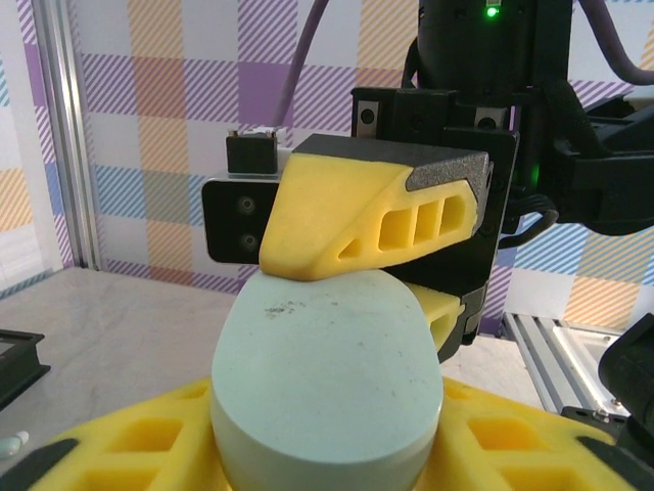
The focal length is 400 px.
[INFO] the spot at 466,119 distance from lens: 5.5 inches
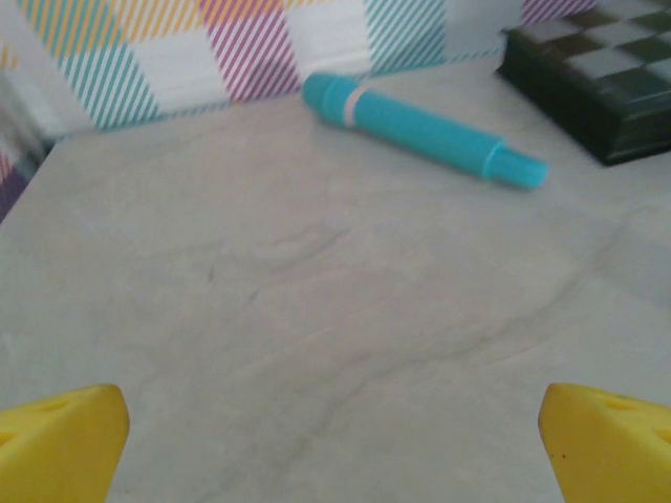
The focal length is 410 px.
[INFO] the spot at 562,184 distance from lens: 11.9 inches
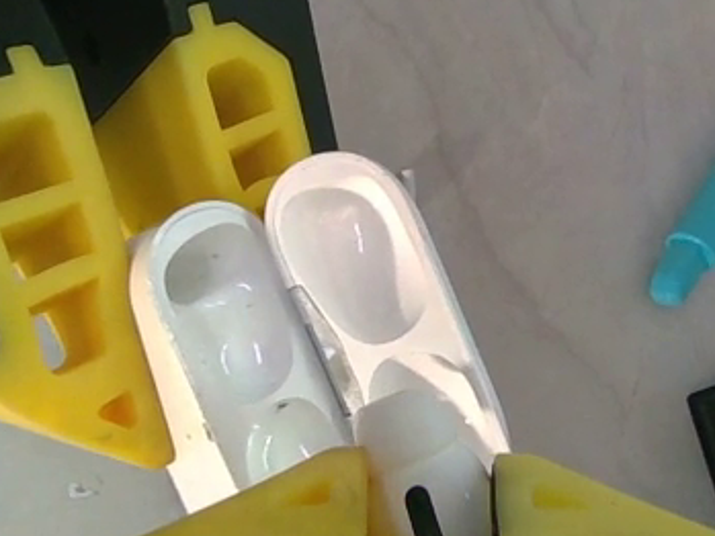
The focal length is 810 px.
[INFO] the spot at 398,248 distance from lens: 4.6 inches
